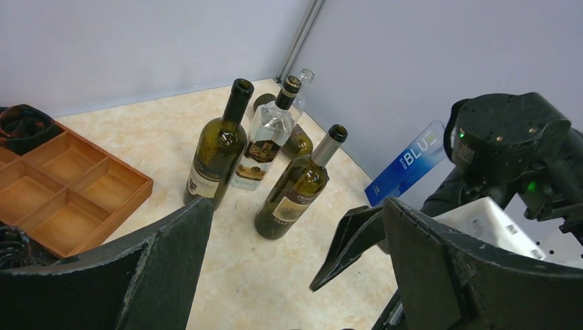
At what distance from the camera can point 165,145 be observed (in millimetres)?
650

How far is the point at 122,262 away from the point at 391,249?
10.7 centimetres

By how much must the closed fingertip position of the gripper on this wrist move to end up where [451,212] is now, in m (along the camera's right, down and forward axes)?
(0.111, 0.015, 0.062)

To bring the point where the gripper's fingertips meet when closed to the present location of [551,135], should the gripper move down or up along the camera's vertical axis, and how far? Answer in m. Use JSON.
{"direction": "up", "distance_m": 0.041}

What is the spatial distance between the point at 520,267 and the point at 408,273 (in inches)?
2.15

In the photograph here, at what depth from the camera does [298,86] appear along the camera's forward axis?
1.635ft

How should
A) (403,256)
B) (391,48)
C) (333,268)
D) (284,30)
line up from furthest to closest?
(284,30) → (391,48) → (333,268) → (403,256)

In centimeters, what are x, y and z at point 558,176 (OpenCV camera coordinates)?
(21.8, 0.9, 24.4)

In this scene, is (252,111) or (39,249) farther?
(252,111)

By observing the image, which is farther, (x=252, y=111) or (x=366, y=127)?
(x=366, y=127)

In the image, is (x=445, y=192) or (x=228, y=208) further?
(x=228, y=208)

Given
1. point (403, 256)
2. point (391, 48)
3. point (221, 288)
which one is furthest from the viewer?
point (391, 48)

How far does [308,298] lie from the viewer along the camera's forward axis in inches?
22.29

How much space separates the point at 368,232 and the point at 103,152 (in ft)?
1.635

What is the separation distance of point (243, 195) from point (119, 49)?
0.387 m

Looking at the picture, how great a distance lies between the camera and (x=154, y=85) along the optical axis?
71.5cm

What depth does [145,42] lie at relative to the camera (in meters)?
0.616

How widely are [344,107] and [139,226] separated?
68.2 centimetres

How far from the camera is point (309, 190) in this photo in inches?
19.42

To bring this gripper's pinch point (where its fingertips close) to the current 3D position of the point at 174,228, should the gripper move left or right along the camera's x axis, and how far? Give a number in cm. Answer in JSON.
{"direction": "left", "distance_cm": 4.2}

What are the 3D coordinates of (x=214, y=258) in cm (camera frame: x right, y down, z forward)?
(-14.9, 17.0, 53.8)

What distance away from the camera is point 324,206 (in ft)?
2.417

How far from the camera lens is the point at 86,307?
0.198 ft

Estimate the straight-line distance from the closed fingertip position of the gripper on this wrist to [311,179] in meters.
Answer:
0.335

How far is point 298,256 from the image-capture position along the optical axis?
61.6 cm

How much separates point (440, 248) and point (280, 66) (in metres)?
1.014

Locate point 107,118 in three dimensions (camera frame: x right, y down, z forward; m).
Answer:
(-0.404, -0.099, 0.630)
